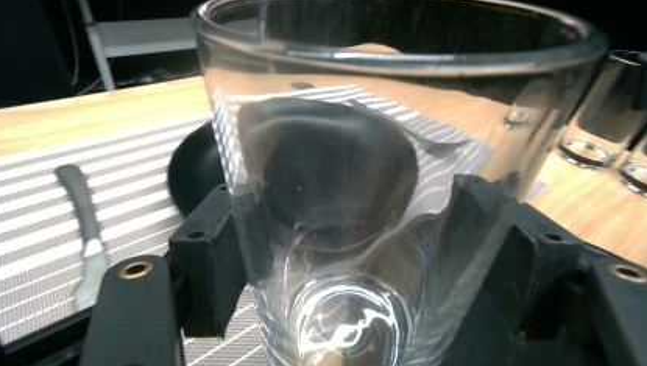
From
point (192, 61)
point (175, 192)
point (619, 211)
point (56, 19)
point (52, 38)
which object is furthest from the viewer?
point (192, 61)

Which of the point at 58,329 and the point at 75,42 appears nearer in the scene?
the point at 58,329

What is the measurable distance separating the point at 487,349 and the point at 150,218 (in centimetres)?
23.9

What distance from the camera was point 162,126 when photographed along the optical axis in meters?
0.357

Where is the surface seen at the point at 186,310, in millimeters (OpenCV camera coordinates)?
(-30, 28, 73)

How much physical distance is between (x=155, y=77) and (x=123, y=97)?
5.601 ft

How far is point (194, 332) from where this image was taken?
0.255ft

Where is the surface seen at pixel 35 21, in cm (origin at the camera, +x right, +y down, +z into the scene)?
(-98.9, -55.6, 115.7)

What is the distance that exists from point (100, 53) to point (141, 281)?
1.753 metres

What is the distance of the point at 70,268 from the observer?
0.214m

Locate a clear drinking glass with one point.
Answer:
(382, 190)

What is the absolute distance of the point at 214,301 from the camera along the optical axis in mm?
75

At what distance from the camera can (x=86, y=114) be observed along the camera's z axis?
363mm

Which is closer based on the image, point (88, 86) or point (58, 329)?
point (58, 329)

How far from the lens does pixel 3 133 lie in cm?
32.2

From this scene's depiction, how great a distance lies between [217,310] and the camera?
0.076 meters

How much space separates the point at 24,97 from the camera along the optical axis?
132.9 centimetres

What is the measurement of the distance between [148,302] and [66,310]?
0.601ft
